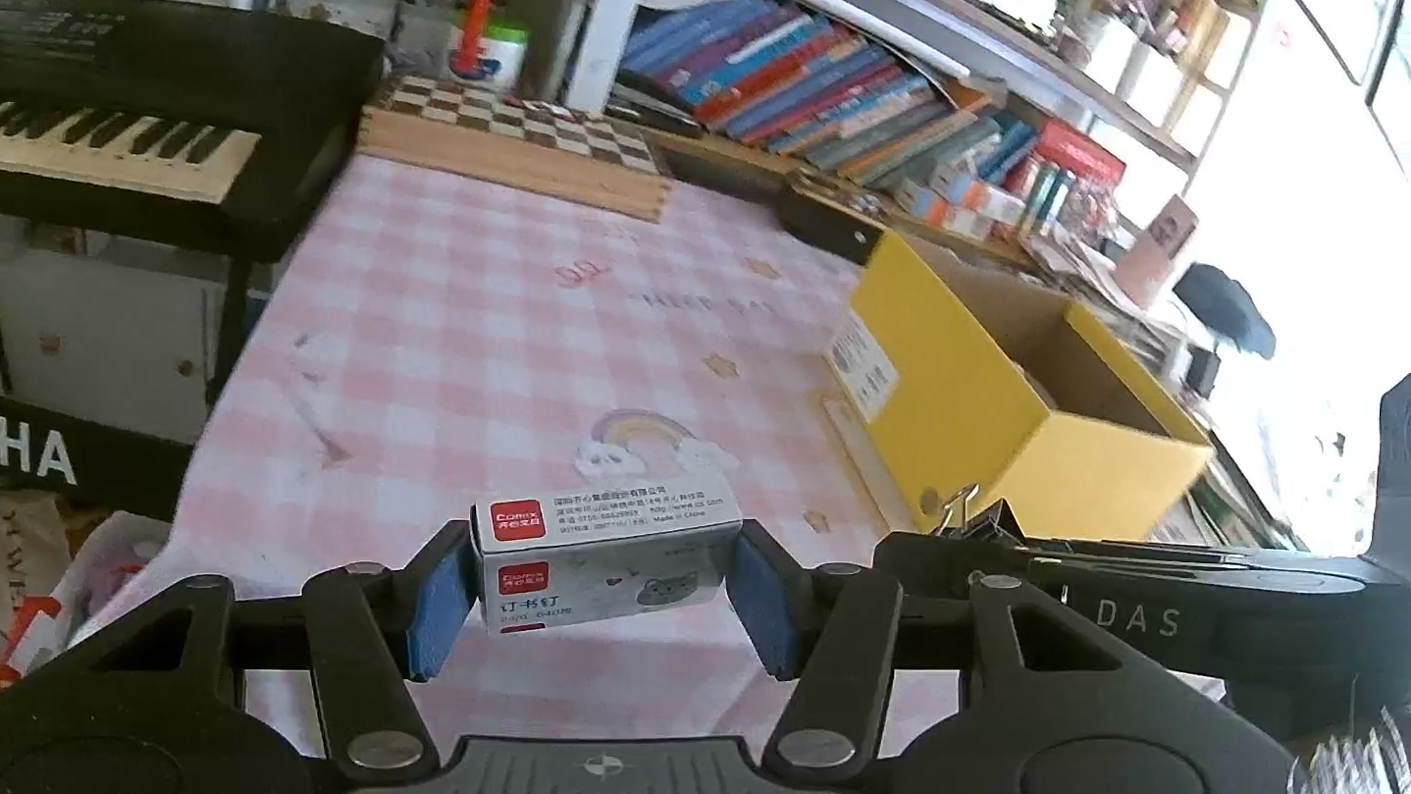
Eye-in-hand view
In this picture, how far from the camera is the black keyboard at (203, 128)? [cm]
around 52.1 centimeters
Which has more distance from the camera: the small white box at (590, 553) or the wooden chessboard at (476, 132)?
the wooden chessboard
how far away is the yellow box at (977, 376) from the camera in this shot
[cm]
around 39.2 centimeters
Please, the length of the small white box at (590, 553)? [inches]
around 1.9 inches
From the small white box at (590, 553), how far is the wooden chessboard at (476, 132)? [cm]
around 54.2 centimeters
